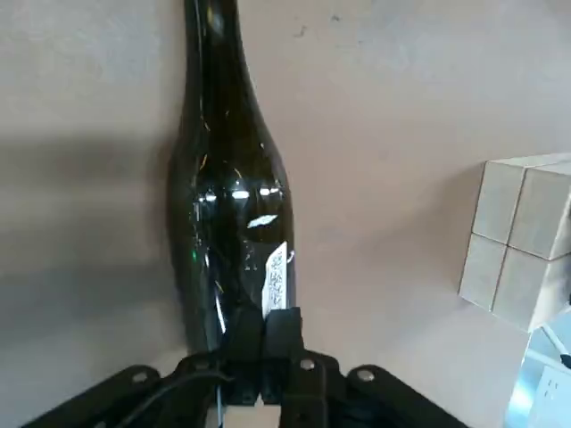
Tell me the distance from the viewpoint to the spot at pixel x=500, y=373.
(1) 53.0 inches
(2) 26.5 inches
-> (2) 26.5 inches
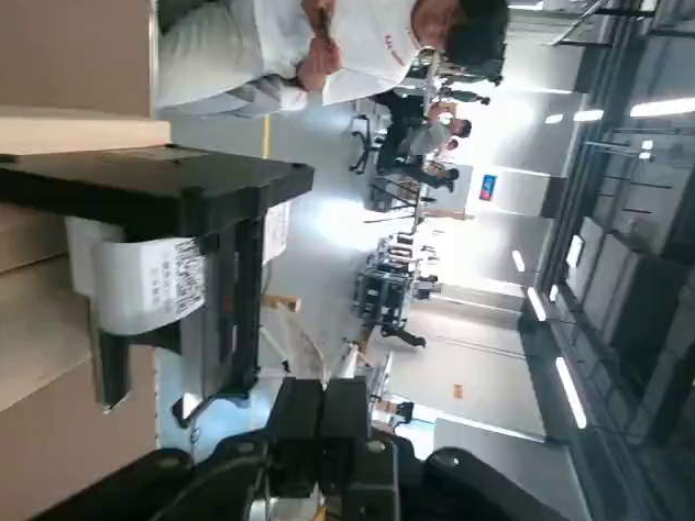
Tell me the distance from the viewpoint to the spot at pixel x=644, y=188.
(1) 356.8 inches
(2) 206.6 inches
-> (2) 206.6 inches
